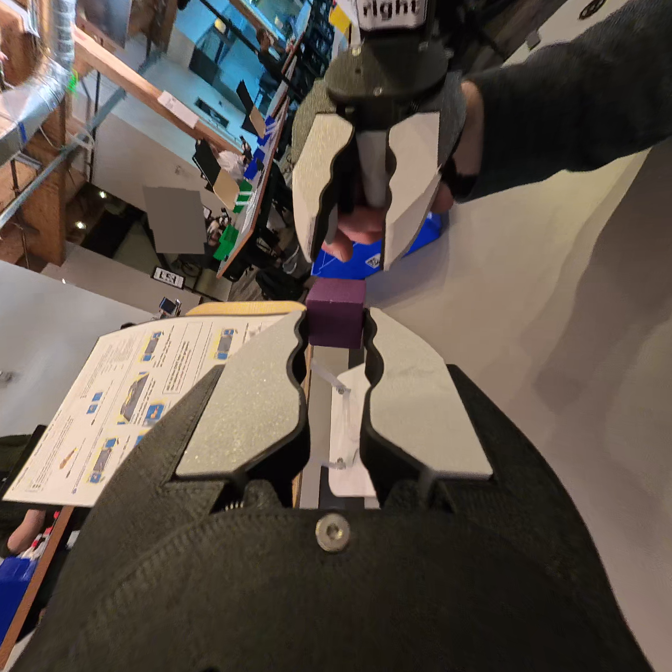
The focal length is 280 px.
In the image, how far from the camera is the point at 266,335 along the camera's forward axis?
0.350 feet

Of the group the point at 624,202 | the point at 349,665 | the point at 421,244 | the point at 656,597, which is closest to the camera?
the point at 349,665

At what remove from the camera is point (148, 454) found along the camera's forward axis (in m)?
0.065

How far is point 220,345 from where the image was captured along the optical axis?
0.455 metres

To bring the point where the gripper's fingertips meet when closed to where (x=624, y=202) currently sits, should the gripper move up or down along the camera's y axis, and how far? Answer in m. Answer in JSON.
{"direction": "up", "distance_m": 0.140}

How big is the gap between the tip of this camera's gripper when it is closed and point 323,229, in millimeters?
50

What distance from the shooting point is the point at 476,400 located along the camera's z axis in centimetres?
7.9

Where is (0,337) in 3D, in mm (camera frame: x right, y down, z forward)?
(-3865, 14, 3245)

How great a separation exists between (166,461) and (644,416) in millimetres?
364

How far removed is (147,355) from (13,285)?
4.792m

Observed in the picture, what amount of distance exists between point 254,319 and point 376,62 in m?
0.373

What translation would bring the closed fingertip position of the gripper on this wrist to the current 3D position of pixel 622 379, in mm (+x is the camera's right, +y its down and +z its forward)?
(273, 52, 126)

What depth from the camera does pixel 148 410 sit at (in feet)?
1.349

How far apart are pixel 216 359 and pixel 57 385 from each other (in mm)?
4363

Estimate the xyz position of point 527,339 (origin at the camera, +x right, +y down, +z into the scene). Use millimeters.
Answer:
(235, 4, 346)

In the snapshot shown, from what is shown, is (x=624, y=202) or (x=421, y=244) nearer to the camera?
(x=624, y=202)

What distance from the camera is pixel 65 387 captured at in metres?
3.431

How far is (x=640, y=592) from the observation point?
0.219 metres

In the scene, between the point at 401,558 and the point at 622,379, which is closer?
the point at 401,558

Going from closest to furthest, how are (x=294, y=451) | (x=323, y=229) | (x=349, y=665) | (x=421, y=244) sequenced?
(x=349, y=665) < (x=294, y=451) < (x=323, y=229) < (x=421, y=244)

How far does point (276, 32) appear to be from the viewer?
15.373 feet

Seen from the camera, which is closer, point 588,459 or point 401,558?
point 401,558

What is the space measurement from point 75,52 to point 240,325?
196.74 inches

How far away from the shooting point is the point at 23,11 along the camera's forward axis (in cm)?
283.7

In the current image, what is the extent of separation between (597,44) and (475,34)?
2457 millimetres

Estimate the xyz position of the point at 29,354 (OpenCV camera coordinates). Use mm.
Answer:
(-3635, 214, 3344)

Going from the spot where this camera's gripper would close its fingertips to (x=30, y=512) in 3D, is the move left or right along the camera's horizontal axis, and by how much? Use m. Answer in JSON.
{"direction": "left", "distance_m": 1.527}
